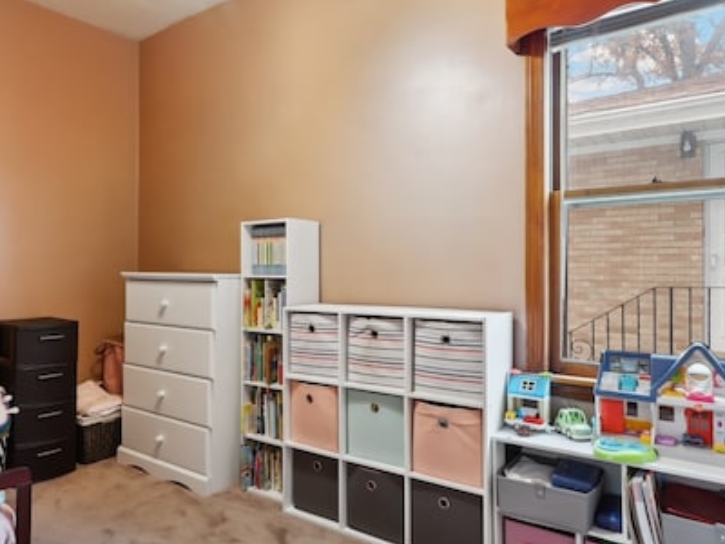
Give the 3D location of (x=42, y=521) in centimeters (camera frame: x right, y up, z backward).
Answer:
(-149, -116, -243)

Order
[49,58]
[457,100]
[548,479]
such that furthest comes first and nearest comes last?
1. [49,58]
2. [457,100]
3. [548,479]

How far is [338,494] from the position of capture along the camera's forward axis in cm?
254

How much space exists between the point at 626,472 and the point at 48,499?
2.62 m

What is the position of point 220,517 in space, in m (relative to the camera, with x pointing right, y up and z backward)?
(-0.68, -1.16, -2.56)

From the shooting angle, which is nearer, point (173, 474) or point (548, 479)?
point (548, 479)

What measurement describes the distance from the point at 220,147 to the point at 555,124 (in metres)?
1.99

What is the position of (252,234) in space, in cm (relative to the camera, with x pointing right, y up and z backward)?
(-61, 20, -298)

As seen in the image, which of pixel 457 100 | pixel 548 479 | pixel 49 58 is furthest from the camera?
pixel 49 58

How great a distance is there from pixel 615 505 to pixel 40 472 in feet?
9.20

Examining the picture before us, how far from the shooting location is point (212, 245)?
3.50 metres

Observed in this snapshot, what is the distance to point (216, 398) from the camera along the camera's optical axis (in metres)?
2.83

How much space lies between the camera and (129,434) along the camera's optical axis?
318 cm

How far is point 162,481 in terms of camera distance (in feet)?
9.67

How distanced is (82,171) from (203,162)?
882mm

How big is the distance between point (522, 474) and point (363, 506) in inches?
28.1

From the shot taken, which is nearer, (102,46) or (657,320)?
(657,320)

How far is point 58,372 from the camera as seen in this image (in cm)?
300

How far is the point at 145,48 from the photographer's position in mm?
3900

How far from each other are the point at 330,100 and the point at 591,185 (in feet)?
4.49

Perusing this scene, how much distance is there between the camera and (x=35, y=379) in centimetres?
291

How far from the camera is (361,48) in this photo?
287 cm

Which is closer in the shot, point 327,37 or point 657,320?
point 657,320
